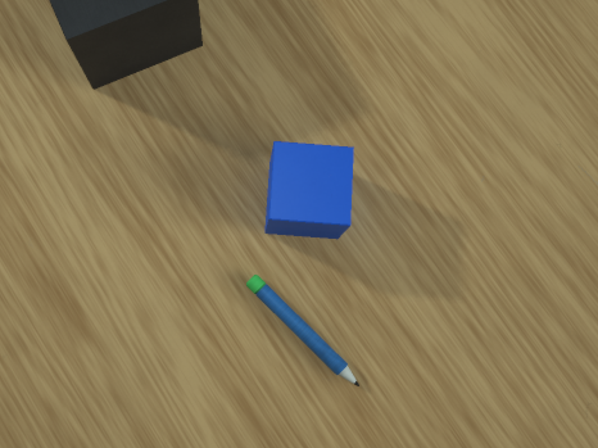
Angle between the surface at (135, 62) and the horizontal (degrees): 90 degrees
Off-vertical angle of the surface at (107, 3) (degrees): 90 degrees
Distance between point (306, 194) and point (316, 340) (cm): 8.3 cm
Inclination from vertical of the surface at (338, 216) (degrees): 89 degrees
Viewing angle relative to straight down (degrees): 12 degrees
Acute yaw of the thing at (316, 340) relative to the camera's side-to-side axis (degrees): 44 degrees
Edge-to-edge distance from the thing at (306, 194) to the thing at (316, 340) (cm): 2.5 cm
